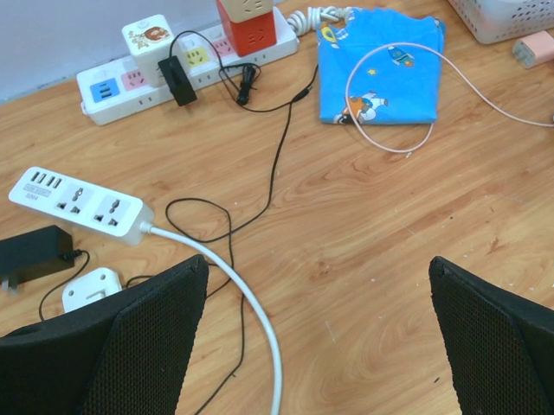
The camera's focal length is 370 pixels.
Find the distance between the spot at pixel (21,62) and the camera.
56.2 centimetres
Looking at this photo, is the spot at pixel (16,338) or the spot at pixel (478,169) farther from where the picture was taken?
the spot at pixel (478,169)
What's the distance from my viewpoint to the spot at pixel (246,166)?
47.9 centimetres
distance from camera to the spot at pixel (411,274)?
39.2 centimetres
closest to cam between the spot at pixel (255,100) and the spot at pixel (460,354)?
the spot at pixel (460,354)
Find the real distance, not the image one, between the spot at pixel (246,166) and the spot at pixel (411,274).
23.9 centimetres
